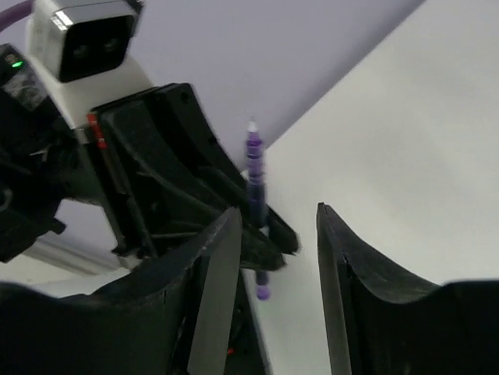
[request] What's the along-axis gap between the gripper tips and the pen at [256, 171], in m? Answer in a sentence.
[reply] In the pointing direction, the distance still to close between the jaws and the pen at [256, 171] is 0.043 meters.
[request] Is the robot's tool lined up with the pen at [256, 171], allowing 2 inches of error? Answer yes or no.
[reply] yes
